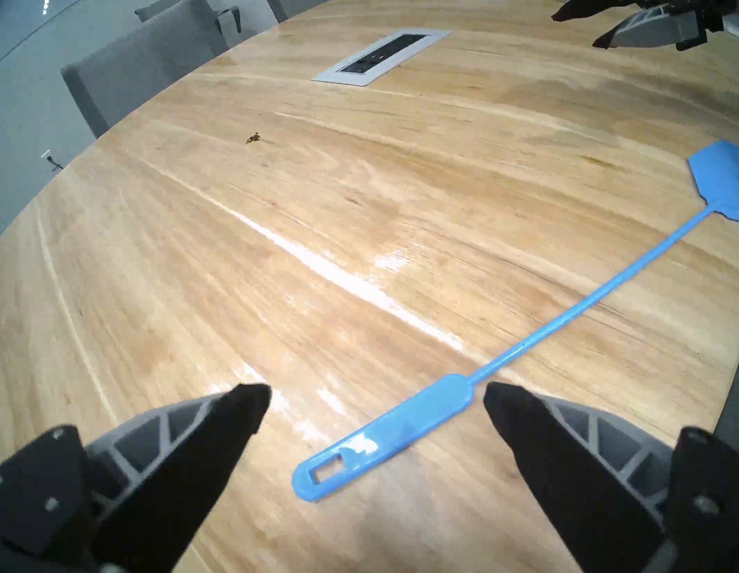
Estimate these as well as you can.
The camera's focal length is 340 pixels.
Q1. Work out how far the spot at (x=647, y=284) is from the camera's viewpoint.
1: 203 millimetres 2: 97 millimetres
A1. 1

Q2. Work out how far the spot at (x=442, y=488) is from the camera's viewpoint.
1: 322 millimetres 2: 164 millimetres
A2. 2

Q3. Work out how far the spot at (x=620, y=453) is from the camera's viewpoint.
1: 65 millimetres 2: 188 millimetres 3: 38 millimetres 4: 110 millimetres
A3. 1

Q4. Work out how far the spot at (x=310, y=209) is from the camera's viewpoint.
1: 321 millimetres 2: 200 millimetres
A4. 1

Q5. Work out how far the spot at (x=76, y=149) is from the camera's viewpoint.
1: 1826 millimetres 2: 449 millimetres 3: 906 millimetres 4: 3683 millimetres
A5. 1

